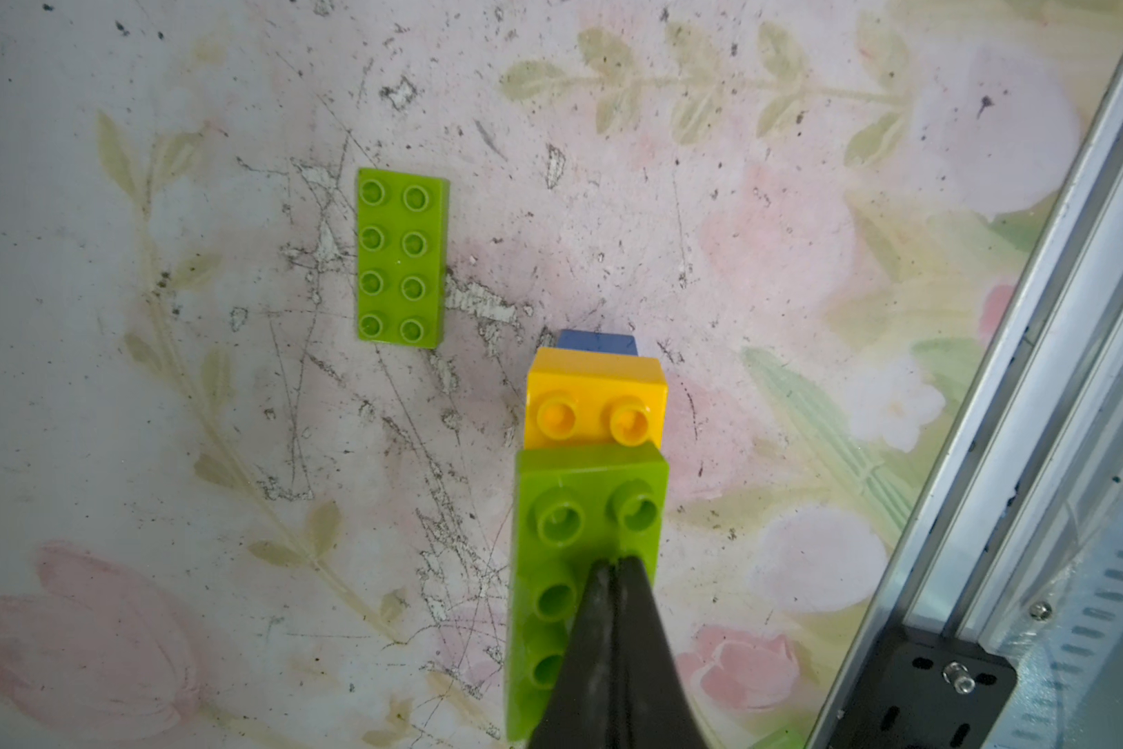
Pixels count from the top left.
If you set aside whichever of the green building block at <403, 201> and the yellow brick at <596, 399> is farther from the camera, is the yellow brick at <596, 399> what remains?
yes
Which direction, right or left, would the green building block at <403, 201> need to go to end up on the other side of the yellow brick at <596, 399> as seen by the camera?
right
Sorting objects by depth in ascending order, with depth measured from the camera, which comes first, the green building block at <403, 201> or the yellow brick at <596, 399>?
the yellow brick
If a sheet slid horizontally across the camera's lens and covered the green building block at <403, 201> before the yellow brick at <596, 399>, which side did it come in from, right or left?
left
